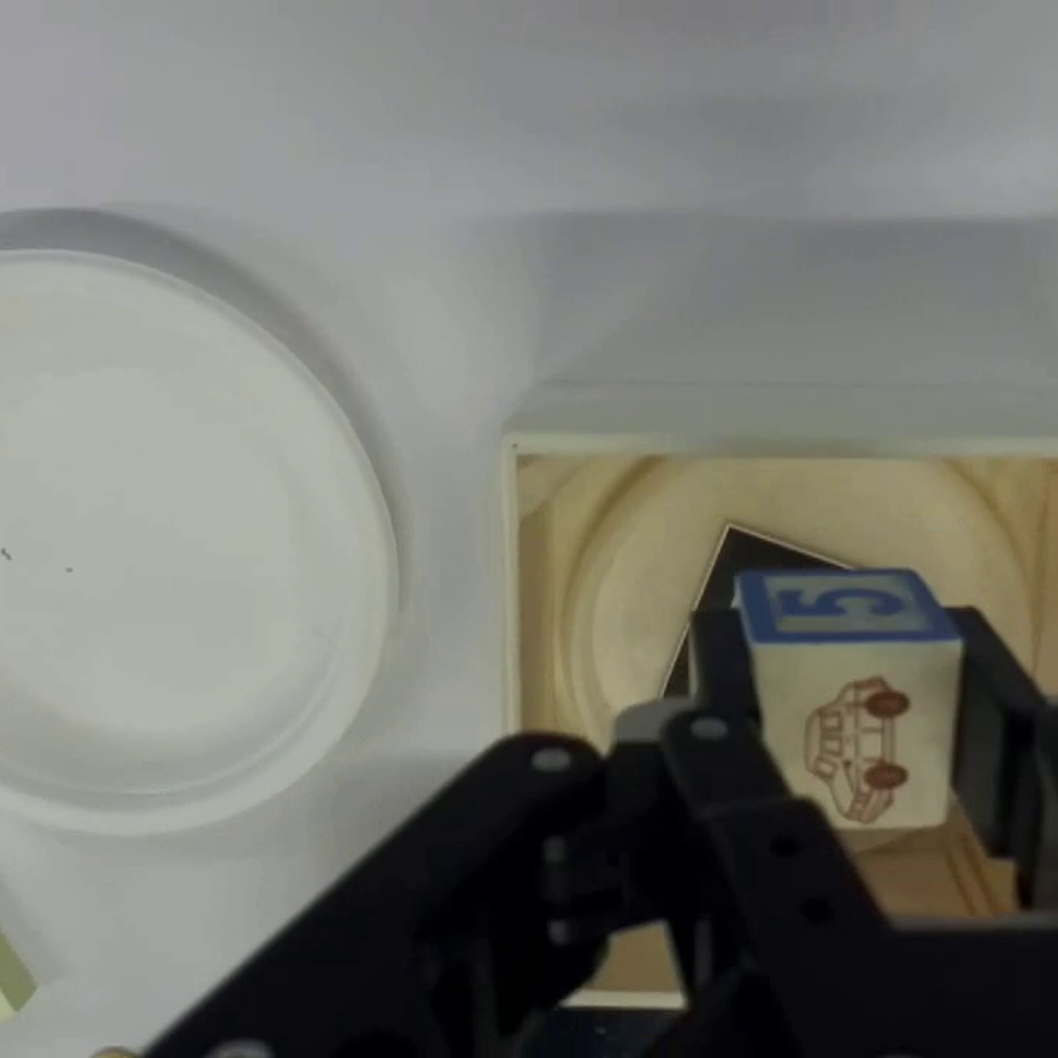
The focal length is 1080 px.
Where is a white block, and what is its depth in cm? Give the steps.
Position in the image: (863, 733)
Edges: (847, 571), (851, 829)
Size in pixels = sqrt((851 - 847)^2 + (829 - 571)^2) = 258 px
Actual size: about 4.0 cm
Distance = focal length * actual size / size in pixels = 1080 * 4.0 / 258 = 16.7 cm
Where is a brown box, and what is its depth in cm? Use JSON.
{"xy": [839, 428], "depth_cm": 21.6}
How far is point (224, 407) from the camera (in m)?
0.264
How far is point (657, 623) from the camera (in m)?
0.277
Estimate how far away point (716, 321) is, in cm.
25.8
